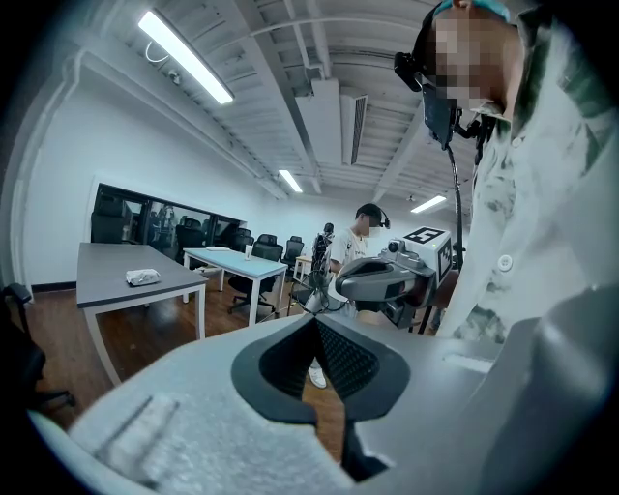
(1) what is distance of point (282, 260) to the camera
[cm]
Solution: Approximately 390.8cm.
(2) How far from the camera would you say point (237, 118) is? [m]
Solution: About 1.842m from the camera.
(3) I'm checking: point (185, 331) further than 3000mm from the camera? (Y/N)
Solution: N
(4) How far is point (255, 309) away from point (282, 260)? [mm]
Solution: They're about 2596mm apart.
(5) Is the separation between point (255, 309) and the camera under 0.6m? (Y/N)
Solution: N
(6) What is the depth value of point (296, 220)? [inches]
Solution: That's 171.1in.
